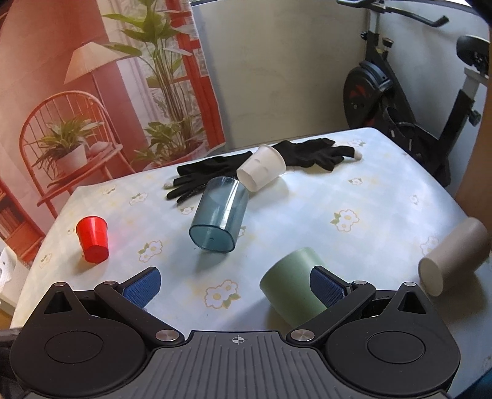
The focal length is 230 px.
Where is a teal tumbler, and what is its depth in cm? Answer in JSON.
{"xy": [217, 220], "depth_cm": 29.0}
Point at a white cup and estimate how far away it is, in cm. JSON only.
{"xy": [265, 165], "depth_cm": 37.4}
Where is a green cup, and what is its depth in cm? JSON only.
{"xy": [284, 284], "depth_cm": 20.5}
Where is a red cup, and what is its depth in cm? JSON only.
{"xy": [91, 229], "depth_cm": 34.5}
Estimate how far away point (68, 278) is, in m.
0.341
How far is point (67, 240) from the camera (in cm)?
42.2
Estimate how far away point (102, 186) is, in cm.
55.8
